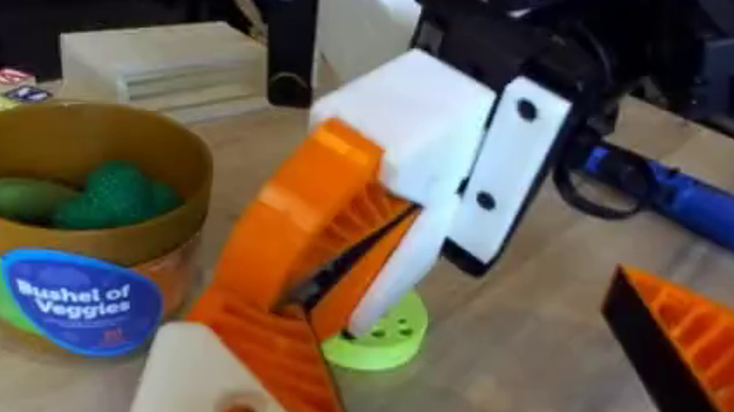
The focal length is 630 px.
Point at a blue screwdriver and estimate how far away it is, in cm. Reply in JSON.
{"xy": [717, 215], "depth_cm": 58.4}
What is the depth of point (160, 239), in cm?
31.6
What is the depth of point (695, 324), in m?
0.15
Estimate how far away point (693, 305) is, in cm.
15.3
